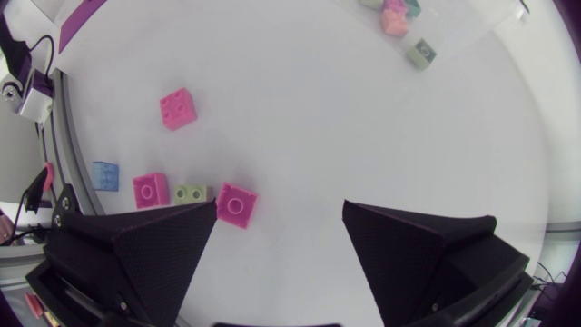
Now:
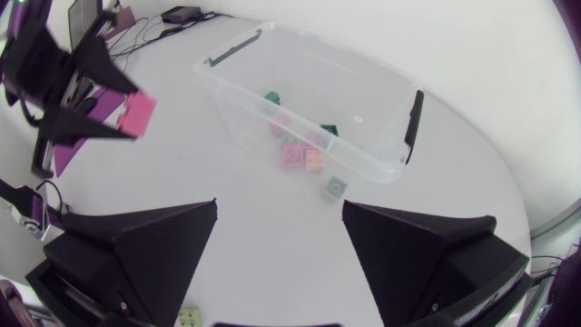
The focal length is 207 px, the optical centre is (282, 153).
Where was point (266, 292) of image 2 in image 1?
[328, 167]
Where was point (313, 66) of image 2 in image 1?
out of view
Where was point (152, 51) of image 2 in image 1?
out of view
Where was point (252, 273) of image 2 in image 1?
[311, 132]
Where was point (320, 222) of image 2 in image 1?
[404, 86]
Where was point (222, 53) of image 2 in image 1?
out of view
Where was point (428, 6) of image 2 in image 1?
out of view
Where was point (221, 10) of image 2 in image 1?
out of view
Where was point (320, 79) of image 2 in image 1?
out of view
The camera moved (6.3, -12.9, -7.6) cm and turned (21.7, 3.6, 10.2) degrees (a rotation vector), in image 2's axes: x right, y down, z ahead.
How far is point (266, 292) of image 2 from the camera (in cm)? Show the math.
Match in image 1: (328, 167)
Lens distortion: too large to triangulate
Estimated depth ≈ 25.2 cm
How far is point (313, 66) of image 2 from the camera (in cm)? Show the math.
Match in image 1: out of view, so can't triangulate
Estimated depth ≈ 33.4 cm
